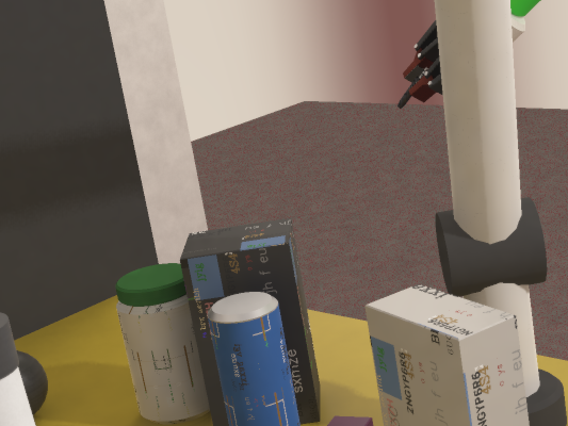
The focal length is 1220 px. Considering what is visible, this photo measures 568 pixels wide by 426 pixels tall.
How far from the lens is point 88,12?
133.8 cm

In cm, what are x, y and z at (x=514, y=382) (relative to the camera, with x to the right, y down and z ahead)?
(13.0, 9.6, 68.6)

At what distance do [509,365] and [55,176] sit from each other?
75.5 cm

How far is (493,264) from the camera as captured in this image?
0.857 metres

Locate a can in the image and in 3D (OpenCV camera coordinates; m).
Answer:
(257, 384), at (-0.019, 0.126, 0.892)

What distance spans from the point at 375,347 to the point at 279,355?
172 mm

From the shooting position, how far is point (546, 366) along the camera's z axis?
102.2 centimetres

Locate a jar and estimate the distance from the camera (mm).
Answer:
(161,344), 1012 mm

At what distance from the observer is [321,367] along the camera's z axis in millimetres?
1100

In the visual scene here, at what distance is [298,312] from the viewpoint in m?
0.969

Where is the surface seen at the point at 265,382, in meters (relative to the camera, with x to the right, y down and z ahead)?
(-0.013, 0.124, 0.893)

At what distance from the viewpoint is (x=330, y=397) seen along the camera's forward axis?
1.036 metres

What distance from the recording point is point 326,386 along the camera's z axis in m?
1.060

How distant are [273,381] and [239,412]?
0.035m

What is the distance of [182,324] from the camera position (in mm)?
1014

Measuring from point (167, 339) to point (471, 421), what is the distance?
0.393 m
